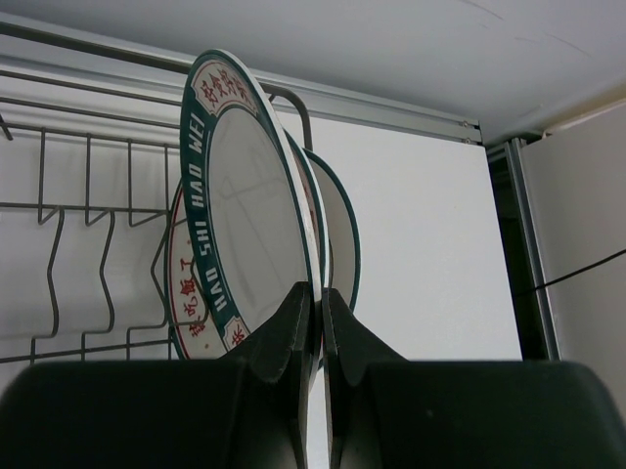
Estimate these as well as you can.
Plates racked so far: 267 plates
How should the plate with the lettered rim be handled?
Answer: Grip it gently by the rim and avoid knocking it.
Compute the depth of the surface at column 300, row 305 in camera coordinates.
Answer: 115mm
Can you tell how far the surface at column 564, row 211 is from the camera?
Answer: 722mm
Give me the depth of the surface at column 471, row 280.
Answer: 547mm
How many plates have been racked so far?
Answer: A total of 267 plates have been racked so far.
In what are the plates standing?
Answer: The plates are standing in a metal wire rack.
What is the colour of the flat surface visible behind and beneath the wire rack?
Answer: White or pale grey
